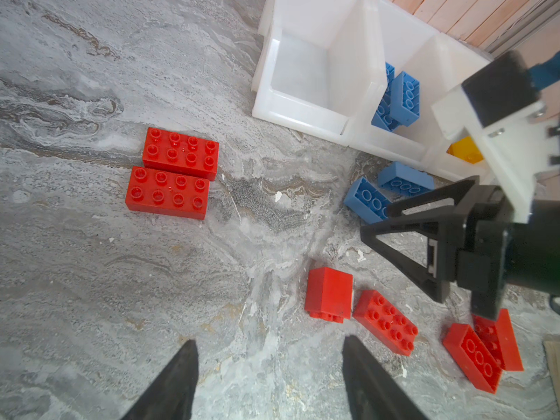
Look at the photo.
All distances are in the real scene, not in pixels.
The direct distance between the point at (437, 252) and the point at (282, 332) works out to 14.5 cm.
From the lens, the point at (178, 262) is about 20.4 cm away.
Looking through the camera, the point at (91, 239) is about 18.4 cm away.
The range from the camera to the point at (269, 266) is 23.5 cm.
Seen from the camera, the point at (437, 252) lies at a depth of 16.7 cm.
